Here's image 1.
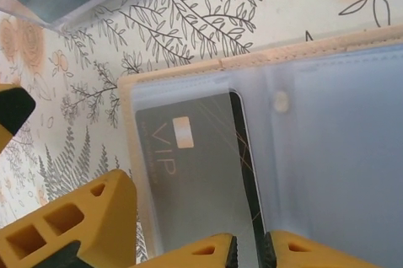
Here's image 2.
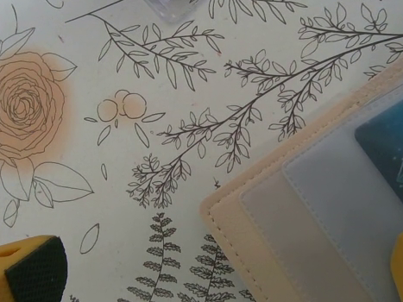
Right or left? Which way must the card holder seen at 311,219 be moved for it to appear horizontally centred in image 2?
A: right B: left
B
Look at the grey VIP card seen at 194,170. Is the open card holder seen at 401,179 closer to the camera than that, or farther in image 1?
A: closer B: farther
A
